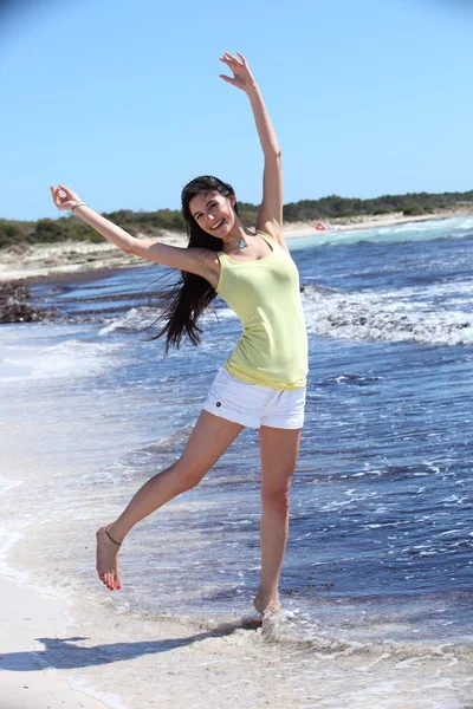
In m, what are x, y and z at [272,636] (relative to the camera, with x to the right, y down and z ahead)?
(0.14, 1.13, 3.96)

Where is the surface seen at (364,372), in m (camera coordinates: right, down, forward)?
(1.38, 0.20, 10.67)

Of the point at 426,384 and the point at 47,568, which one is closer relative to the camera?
the point at 47,568

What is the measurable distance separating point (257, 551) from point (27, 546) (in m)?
1.23

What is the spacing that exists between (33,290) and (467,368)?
28.7 m

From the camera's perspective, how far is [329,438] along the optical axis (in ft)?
24.4

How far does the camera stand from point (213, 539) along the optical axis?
5.24 meters

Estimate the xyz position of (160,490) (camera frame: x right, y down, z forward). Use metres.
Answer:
(-0.31, 0.55, 4.00)

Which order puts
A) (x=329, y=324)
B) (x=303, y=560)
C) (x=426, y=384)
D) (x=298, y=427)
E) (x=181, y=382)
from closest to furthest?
(x=298, y=427) < (x=303, y=560) < (x=426, y=384) < (x=181, y=382) < (x=329, y=324)

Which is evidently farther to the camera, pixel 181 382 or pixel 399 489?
pixel 181 382

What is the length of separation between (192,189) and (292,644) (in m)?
1.86

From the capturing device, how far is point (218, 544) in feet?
16.9

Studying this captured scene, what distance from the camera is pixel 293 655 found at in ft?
12.3

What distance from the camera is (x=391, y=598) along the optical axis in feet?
14.0

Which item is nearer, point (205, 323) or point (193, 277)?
point (193, 277)

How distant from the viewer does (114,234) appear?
391 cm

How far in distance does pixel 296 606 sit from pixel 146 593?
0.73m

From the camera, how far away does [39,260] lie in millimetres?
55375

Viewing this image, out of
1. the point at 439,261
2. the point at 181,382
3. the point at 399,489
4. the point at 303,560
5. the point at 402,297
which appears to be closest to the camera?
the point at 303,560

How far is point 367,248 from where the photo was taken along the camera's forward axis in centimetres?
4750

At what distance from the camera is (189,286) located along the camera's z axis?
4121 mm

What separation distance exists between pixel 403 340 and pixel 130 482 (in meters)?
7.21

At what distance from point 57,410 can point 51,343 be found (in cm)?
775
